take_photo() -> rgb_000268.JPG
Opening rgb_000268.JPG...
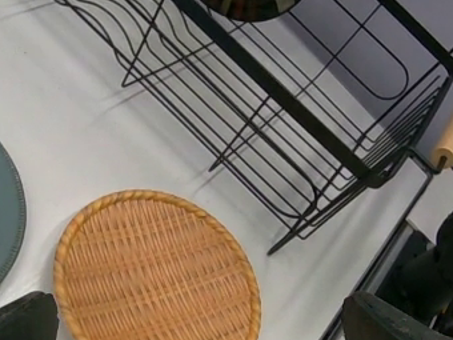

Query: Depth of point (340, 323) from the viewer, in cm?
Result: ~50.7 centimetres
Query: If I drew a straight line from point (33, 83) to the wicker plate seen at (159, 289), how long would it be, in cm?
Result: ~22.6 centimetres
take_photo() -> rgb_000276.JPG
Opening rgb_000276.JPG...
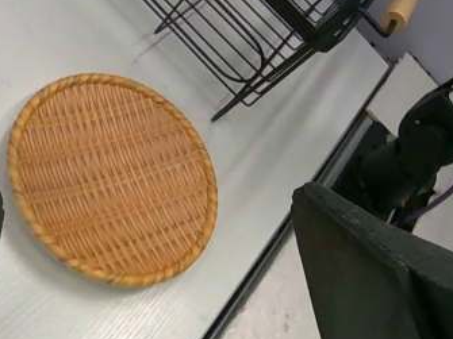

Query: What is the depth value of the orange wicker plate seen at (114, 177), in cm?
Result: ~41.4 centimetres
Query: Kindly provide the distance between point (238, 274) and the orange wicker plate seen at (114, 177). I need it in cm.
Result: ~13.6 centimetres
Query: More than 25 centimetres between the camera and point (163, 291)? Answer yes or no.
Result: Yes
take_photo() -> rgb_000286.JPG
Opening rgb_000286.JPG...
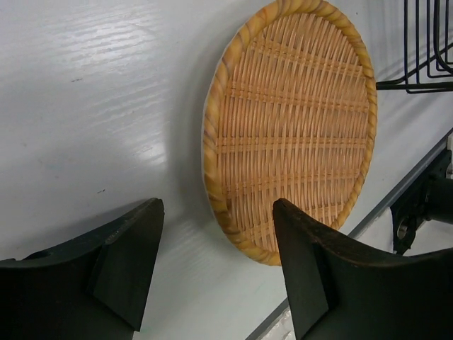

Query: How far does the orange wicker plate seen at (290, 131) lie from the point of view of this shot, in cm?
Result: ~19.4 centimetres
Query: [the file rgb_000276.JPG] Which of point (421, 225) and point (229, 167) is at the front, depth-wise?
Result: Point (229, 167)
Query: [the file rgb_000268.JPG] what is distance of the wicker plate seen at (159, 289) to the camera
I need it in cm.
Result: ~41.5 centimetres
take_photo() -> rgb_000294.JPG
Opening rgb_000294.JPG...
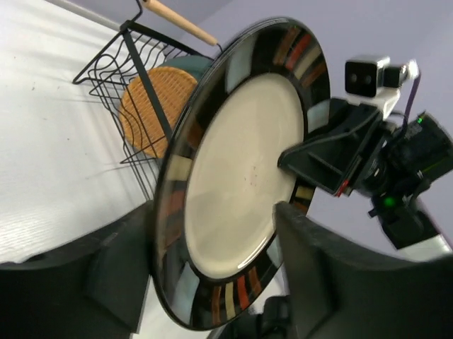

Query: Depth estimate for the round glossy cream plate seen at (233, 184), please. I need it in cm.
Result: ~20.8 centimetres
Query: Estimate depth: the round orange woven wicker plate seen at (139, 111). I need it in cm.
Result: ~54.8 centimetres
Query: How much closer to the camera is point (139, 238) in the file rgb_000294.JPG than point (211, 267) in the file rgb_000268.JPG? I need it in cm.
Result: 33.5 centimetres
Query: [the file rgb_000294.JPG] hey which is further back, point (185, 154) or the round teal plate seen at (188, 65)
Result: The round teal plate seen at (188, 65)
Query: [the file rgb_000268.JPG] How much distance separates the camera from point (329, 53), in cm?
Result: ~80.7 centimetres
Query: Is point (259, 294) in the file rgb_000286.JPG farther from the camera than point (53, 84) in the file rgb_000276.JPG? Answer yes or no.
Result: No
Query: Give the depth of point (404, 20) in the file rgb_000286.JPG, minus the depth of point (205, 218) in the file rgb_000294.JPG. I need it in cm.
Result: 10.1 centimetres
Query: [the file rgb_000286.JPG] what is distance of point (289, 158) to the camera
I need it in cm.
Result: ~19.6 centimetres
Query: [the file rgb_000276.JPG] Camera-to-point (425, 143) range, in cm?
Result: ~51.7 centimetres
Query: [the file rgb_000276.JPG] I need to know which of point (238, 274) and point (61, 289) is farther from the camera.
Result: Point (238, 274)
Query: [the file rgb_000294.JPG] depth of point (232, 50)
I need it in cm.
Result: ~13.8 centimetres
